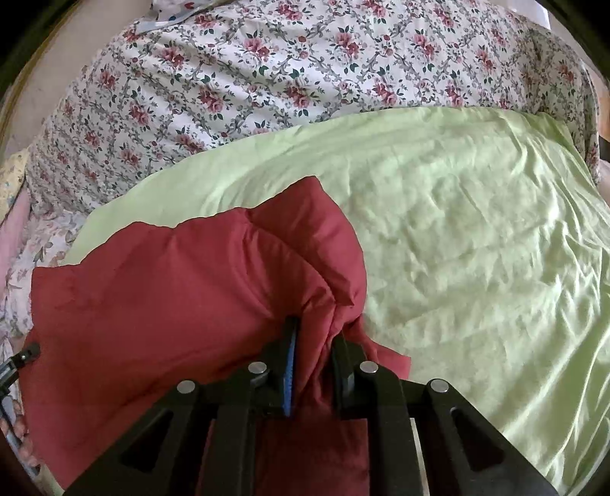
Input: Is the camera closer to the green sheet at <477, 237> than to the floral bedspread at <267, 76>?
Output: yes
